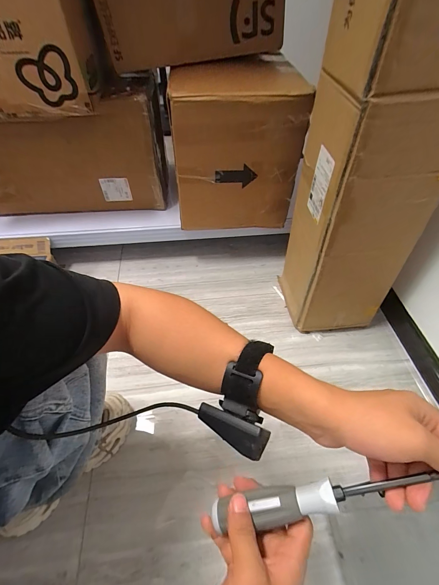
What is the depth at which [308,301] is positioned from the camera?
69.2 centimetres

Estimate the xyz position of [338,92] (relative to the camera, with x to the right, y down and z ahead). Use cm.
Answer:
(20.0, -33.7, 47.7)

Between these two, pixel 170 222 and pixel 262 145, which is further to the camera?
pixel 170 222

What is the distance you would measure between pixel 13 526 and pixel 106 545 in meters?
0.161

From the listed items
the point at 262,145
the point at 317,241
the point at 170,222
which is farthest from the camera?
the point at 170,222

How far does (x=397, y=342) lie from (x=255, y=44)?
0.835m

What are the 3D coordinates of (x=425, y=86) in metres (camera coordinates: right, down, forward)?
(0.271, -0.271, 0.372)

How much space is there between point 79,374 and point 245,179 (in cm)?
58.8

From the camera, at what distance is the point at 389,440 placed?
0.690 ft

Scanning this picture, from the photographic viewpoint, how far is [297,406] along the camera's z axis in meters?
0.243

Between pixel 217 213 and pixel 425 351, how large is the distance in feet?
2.104

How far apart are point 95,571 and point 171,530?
143 mm

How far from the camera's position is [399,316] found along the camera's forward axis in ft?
2.415

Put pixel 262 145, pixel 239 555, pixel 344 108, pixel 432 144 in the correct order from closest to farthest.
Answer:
pixel 239 555 < pixel 432 144 < pixel 344 108 < pixel 262 145

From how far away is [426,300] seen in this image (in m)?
0.666

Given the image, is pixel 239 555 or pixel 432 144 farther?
pixel 432 144

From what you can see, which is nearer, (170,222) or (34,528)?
(34,528)

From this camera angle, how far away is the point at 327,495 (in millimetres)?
238

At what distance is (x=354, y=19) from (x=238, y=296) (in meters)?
0.634

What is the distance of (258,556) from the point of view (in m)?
0.217

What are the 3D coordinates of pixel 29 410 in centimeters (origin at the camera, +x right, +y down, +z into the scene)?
(-18.3, 11.4, 27.4)

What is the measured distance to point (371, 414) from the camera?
8.76 inches

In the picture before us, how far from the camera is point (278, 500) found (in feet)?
0.806
